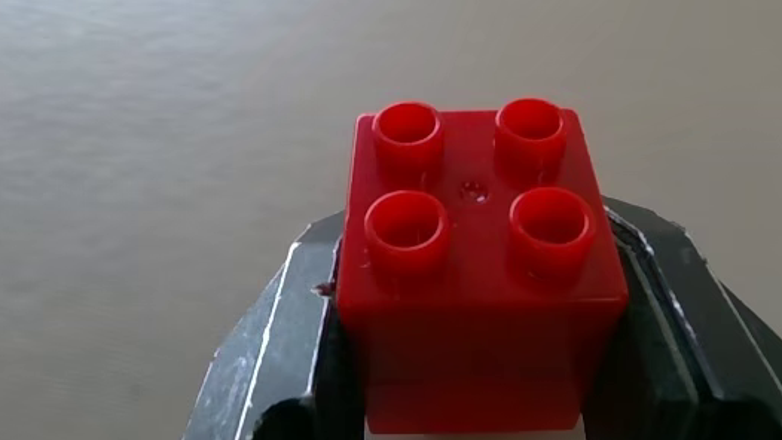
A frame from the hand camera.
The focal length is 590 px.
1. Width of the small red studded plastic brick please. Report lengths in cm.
3.2
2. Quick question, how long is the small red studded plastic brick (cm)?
4.4
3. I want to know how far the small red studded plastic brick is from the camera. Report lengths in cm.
6.5
